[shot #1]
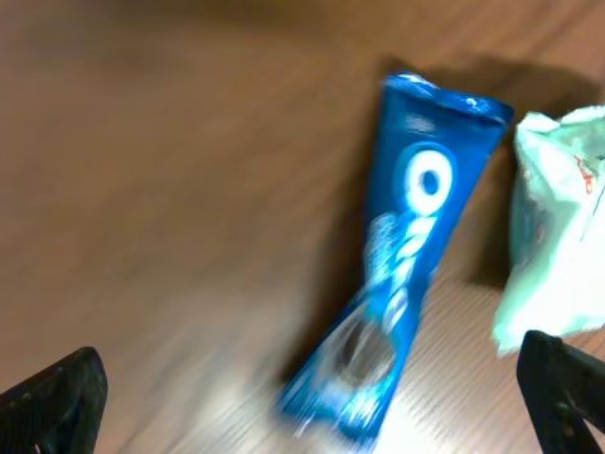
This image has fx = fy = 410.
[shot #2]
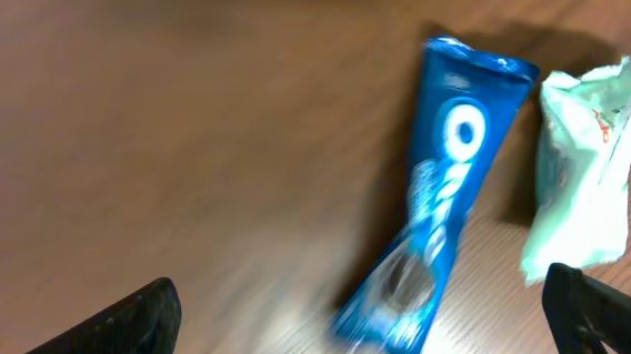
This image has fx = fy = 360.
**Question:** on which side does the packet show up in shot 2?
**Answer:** Right.

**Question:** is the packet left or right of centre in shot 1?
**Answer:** Right.

